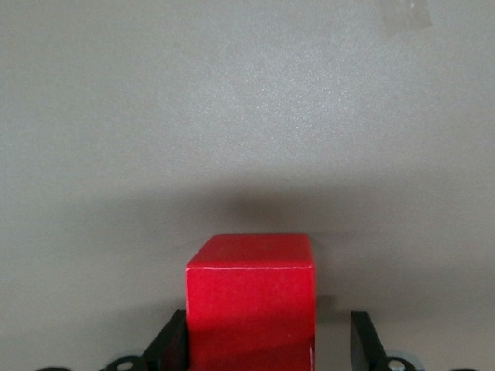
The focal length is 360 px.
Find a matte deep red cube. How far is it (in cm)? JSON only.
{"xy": [249, 281], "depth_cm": 13.1}
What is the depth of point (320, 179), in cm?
17.6
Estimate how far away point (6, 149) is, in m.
0.168
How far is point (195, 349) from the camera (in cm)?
13.5
